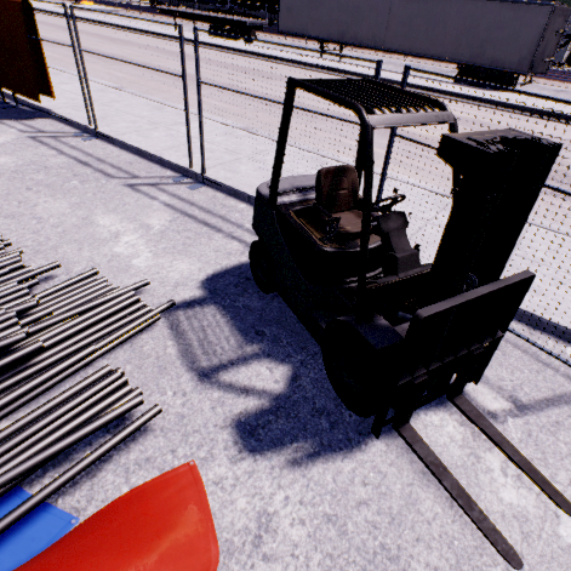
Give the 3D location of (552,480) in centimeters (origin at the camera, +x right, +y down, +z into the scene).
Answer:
(199, 145, 283)

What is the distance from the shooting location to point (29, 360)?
3.29 m

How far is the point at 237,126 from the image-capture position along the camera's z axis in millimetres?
9091

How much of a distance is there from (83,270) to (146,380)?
1.88 m

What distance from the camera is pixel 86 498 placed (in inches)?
102

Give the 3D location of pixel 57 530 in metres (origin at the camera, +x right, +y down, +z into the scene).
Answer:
(-1.34, 1.44, 2.40)

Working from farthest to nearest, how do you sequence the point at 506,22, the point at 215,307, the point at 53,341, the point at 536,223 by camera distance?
the point at 506,22, the point at 536,223, the point at 215,307, the point at 53,341

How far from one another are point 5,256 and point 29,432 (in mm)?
2305

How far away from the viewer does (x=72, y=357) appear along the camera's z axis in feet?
10.6

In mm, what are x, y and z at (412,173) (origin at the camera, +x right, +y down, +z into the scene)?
(2780, -2434, 8258)

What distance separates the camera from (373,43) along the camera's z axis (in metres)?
20.9

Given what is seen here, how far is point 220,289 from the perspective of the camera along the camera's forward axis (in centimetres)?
441

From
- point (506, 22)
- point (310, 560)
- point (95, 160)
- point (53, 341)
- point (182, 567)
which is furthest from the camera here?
point (506, 22)

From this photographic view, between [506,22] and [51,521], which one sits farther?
[506,22]

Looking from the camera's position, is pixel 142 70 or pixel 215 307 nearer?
pixel 215 307

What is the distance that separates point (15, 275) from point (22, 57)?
22.9ft

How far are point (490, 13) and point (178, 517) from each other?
73.6 feet

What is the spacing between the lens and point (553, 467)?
2914 mm

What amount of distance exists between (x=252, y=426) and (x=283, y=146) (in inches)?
91.7

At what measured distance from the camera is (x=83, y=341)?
346 cm

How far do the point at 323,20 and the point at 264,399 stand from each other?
82.8ft

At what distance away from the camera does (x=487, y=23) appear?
56.4ft

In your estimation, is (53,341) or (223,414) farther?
(53,341)
